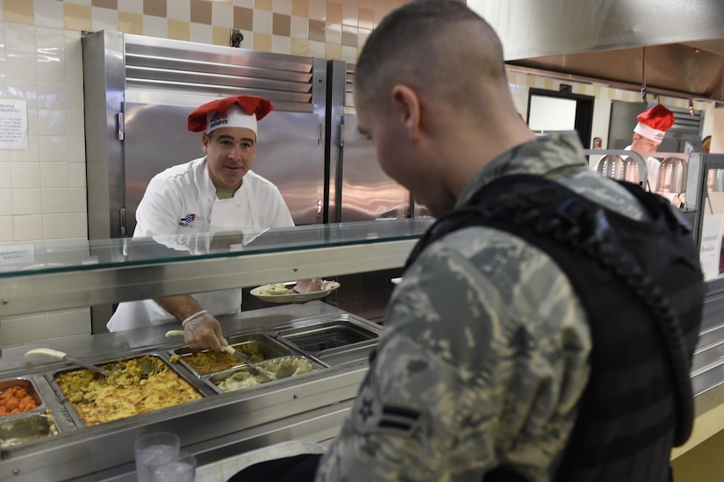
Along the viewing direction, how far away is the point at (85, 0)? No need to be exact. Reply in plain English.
The camera is 3.8 m from the point at (85, 0).

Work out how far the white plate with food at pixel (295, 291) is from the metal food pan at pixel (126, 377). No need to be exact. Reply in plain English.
Estimated: 0.7 m.

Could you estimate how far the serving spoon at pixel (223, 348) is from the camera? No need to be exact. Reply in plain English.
Looks like 2.5 m.

